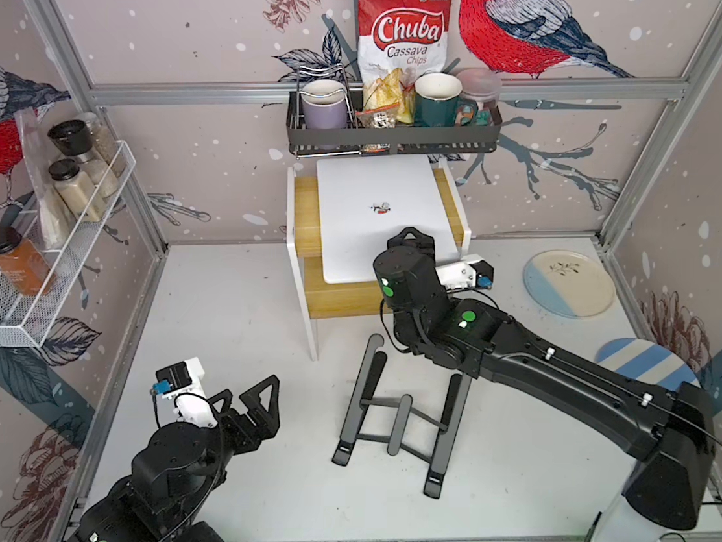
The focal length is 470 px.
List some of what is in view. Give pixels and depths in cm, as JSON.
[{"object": "pink glass cup", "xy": [482, 86], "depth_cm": 86.1}, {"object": "white wire spice rack", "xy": [31, 293], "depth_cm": 66.5}, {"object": "grey folding laptop stand", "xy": [394, 422], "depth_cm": 86.3}, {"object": "red Chuba chips bag", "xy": [407, 27], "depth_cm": 79.7}, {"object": "beige spice jar", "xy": [74, 187], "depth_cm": 77.2}, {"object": "orange spice jar", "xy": [14, 257], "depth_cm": 66.4}]
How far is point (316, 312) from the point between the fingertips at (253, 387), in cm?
23.6
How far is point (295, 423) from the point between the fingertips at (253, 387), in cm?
25.6
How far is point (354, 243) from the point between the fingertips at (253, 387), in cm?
26.7
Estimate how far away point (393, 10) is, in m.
0.784
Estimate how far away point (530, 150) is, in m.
1.117
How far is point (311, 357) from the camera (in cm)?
99.8
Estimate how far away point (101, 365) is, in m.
1.020
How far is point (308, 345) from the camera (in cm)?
95.5
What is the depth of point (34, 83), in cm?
82.7
